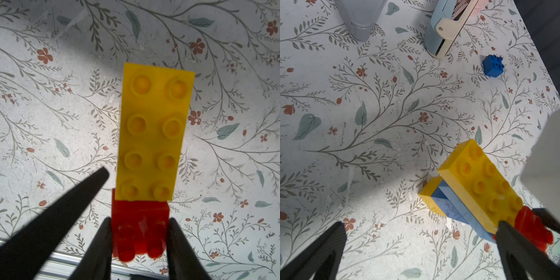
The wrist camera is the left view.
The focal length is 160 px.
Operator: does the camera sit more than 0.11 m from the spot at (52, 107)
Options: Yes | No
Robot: Yes
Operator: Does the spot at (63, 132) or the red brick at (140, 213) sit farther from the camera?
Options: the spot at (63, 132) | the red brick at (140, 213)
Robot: the spot at (63, 132)
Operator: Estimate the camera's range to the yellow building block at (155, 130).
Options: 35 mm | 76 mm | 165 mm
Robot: 76 mm
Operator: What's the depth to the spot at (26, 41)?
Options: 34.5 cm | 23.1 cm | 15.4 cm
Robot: 15.4 cm
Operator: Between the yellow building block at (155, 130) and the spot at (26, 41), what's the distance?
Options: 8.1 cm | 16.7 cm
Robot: 16.7 cm
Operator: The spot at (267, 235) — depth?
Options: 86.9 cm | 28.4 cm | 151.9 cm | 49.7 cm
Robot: 28.4 cm
